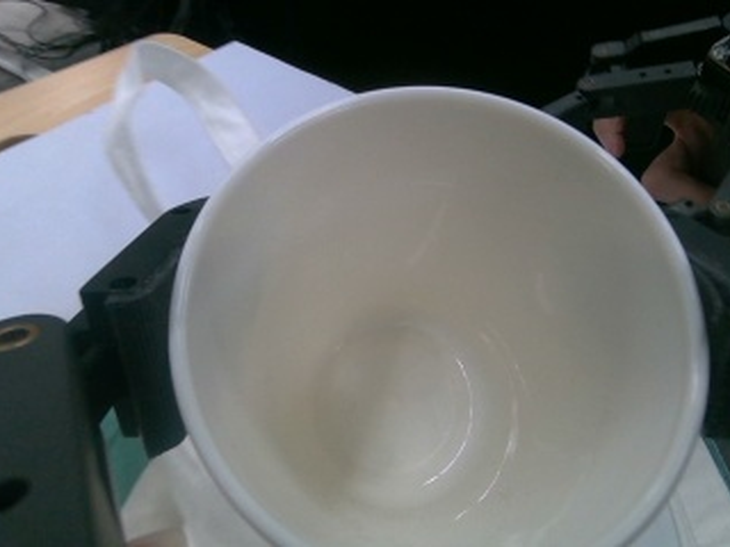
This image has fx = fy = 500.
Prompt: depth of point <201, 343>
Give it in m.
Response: approx. 0.081 m

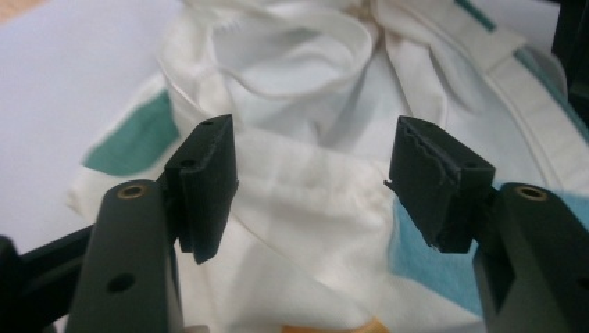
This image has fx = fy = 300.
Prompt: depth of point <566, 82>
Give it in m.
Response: approx. 0.286 m

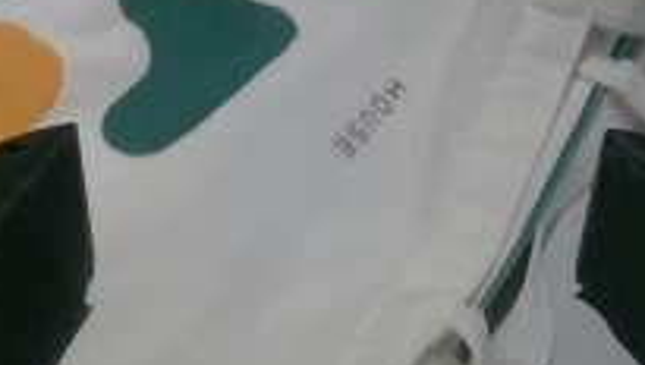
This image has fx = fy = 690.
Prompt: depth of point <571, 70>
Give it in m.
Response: approx. 0.291 m

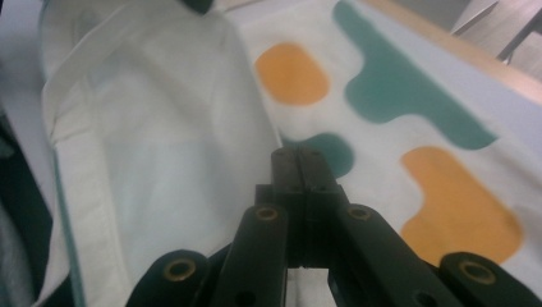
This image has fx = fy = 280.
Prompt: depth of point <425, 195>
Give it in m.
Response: approx. 0.240 m

